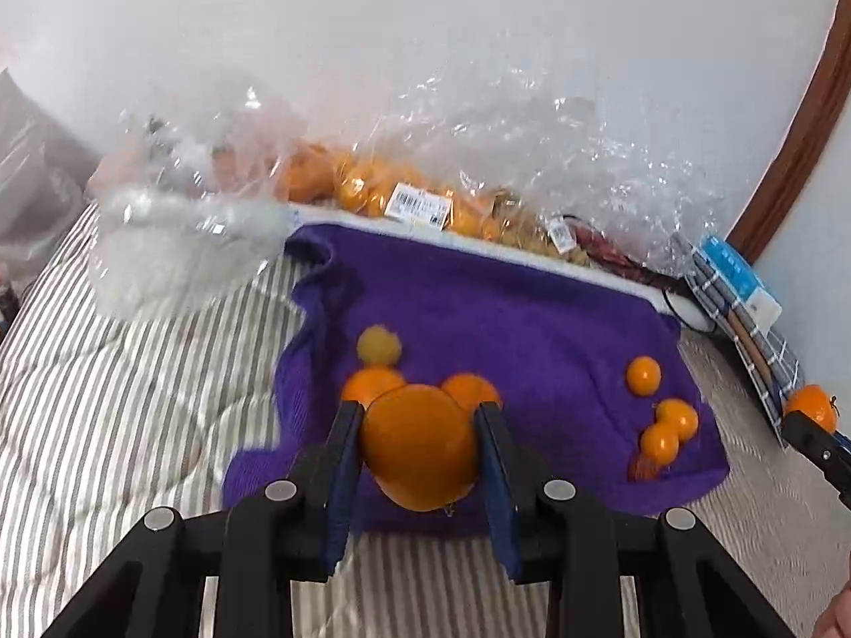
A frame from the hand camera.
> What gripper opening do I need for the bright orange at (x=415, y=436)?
Just about 1.2in.
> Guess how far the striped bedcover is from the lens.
About 6.9in.
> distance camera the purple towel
13.1in or so.
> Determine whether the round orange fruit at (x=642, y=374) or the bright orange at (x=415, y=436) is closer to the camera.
That's the bright orange.
